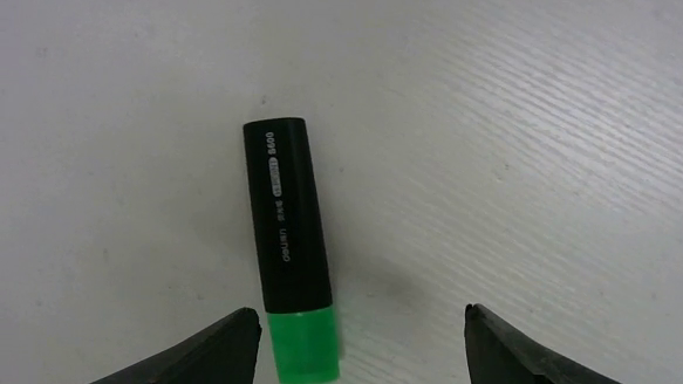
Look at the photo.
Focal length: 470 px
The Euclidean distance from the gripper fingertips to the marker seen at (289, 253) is four centimetres.
